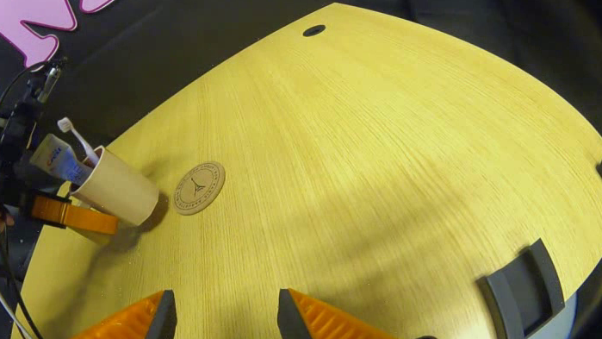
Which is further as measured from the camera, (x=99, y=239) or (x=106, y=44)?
(x=106, y=44)

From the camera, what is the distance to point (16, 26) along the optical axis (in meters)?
0.278

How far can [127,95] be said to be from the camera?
1.881ft

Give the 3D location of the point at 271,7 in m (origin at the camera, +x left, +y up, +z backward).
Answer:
(0.035, 0.431, -0.553)

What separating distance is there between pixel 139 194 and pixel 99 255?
20.0cm

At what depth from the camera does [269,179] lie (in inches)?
11.87

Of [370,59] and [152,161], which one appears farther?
[152,161]

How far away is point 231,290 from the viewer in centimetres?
22.6

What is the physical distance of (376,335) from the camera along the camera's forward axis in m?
0.097

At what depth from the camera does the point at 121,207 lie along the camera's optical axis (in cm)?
26.2

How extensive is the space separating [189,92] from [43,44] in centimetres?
39.4

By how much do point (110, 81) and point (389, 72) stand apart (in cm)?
60.6

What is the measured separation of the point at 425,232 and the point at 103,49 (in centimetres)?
68.6

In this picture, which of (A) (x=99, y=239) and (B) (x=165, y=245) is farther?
(B) (x=165, y=245)

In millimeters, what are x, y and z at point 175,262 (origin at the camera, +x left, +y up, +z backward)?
(136, -122, -274)

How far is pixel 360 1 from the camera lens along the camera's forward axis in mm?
569

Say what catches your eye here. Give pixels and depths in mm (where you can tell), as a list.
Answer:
- yellow wooden table [392, 160]: 247 mm
- cup [121, 193]: 257 mm
- dark grey bracket [522, 292]
- round coaster [199, 187]: 343 mm
- toothpaste [58, 160]: 208 mm

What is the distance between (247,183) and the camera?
1.028 feet
